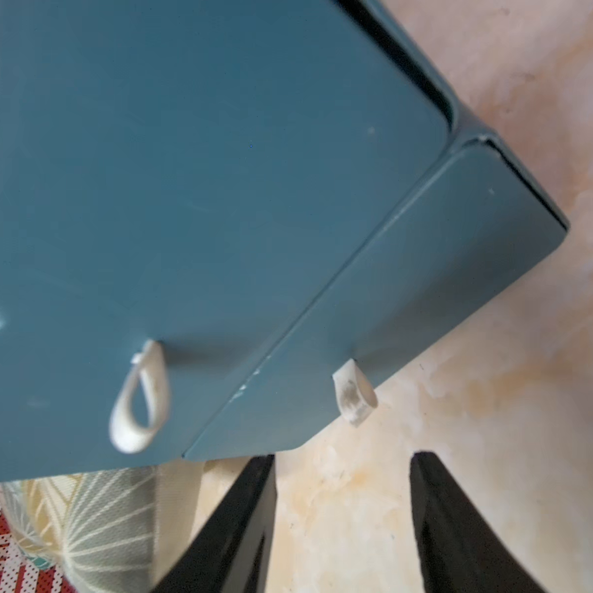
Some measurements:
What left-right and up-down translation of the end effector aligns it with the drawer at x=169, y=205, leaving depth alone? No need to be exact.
left 1 inch, then up 3 inches
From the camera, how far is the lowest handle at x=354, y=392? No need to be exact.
approximately 5 inches
